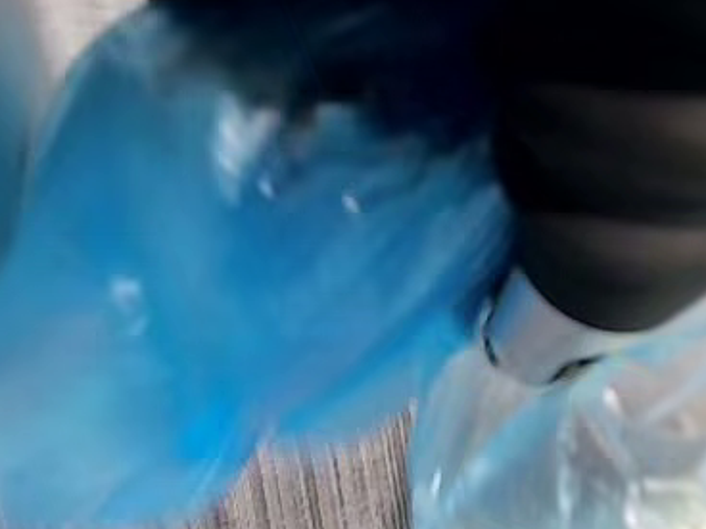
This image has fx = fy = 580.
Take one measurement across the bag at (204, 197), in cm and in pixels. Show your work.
Real size ≈ 7.5 cm
Endpoints: (158, 6), (265, 442)
Apparent size = sqrt((265 - 158)^2 + (442 - 6)^2) = 449 px
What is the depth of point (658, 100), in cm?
5.1
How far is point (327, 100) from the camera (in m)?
0.072
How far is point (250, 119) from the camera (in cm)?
7.3
